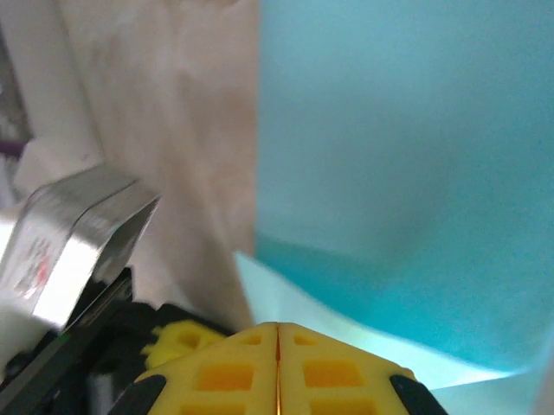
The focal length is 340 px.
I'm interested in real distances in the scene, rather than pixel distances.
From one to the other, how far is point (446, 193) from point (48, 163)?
241mm

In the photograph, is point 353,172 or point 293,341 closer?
point 293,341

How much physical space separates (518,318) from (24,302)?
138 mm

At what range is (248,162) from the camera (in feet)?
0.445

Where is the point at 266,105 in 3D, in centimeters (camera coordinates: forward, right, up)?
(12.3, -0.4, 3.8)

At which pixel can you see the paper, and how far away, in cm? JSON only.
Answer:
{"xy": [407, 156], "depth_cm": 9.1}

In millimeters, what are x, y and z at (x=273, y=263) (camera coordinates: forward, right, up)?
(137, -1, -21)

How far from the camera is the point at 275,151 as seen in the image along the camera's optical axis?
0.124 m

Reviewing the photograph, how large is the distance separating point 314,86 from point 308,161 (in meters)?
0.024

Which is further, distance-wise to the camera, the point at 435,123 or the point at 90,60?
the point at 90,60

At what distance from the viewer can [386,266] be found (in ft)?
0.333

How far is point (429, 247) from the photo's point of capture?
0.091m

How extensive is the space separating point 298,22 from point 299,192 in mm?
54

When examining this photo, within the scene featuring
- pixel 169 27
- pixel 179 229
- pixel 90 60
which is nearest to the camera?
pixel 169 27

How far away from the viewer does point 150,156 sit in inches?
7.60

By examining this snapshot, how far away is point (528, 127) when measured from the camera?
71 mm

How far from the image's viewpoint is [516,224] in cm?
7.6

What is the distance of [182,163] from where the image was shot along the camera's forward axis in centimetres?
17.0
